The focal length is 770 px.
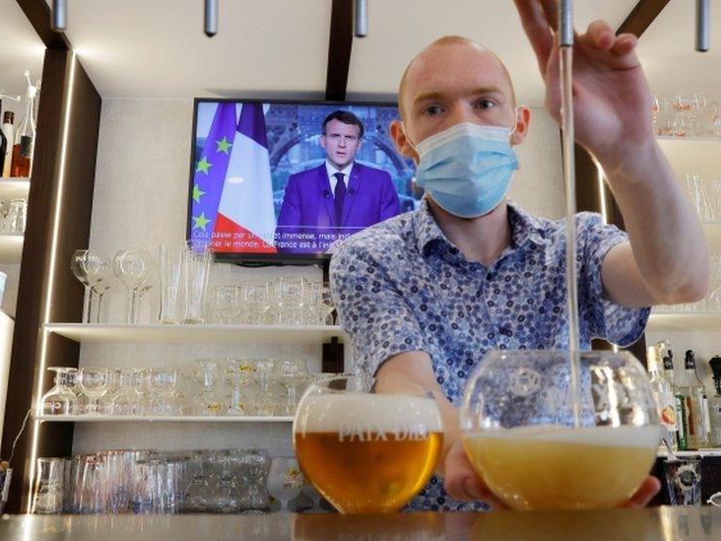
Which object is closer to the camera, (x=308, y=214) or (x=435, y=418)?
(x=435, y=418)

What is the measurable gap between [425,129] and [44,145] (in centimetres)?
219

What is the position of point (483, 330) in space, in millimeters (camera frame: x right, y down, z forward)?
(187, 92, 1171)

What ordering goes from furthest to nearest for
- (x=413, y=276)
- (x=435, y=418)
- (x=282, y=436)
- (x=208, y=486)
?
(x=282, y=436), (x=208, y=486), (x=413, y=276), (x=435, y=418)

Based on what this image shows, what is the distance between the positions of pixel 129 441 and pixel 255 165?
1.28m

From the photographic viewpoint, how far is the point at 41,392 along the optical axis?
114 inches

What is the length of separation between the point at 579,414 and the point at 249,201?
9.56 ft

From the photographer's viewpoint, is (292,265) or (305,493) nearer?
(305,493)

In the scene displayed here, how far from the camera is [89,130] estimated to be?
134 inches

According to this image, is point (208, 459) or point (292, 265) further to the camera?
point (292, 265)

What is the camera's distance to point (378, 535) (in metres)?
0.38

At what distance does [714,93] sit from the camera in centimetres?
348

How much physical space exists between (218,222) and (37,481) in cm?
123

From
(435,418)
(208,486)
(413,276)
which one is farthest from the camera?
(208,486)

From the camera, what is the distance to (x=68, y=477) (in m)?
2.72

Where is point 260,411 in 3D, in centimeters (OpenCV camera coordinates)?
(-37, 53, 288)

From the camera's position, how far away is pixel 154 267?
3.07 metres

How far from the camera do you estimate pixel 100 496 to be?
266 cm

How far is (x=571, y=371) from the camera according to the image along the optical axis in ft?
1.70

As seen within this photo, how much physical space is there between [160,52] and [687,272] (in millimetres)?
2688

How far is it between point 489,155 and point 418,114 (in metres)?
0.14

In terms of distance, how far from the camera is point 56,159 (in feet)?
9.99

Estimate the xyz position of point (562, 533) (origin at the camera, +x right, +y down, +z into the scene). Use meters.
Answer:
(0.10, 0.13, 0.37)
